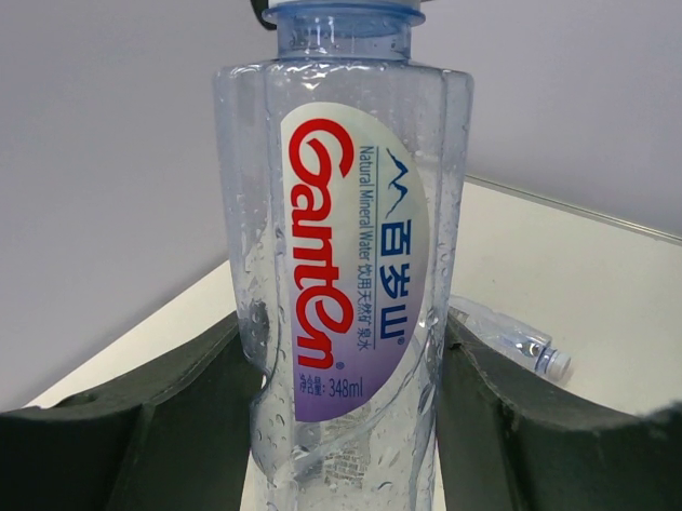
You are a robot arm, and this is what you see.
> How far is the Ganten bottle @ (345, 298) from where the picture was taken?
Roughly 8.7 cm.
> Between the Ganten bottle @ (345, 298) and pixel (290, 414), how far is it?
Roughly 3.1 cm.
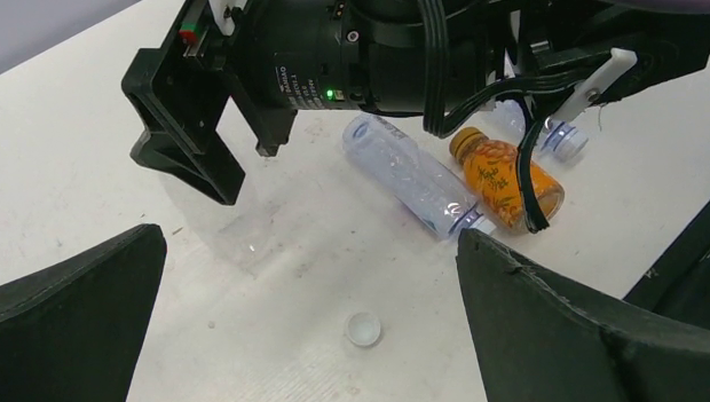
> How far is pixel (321, 370) from where the picture was taken?
Roughly 45.1 cm.
> Between pixel (16, 136) and pixel (249, 345), how far is it?
Roughly 38.8 cm.
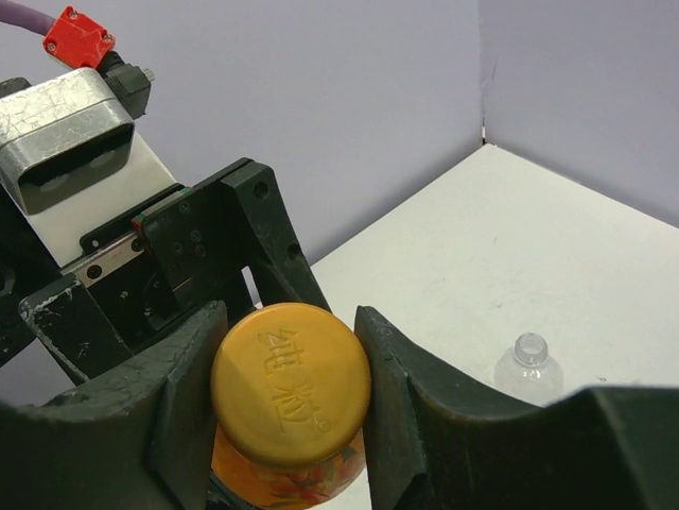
> How far is the golden-brown cap @ (290, 372) from where the picture was taken?
Roughly 10.9 cm.
> Between the golden-brown cap @ (290, 372) and pixel (3, 196), how far is it?
Roughly 18.5 cm.
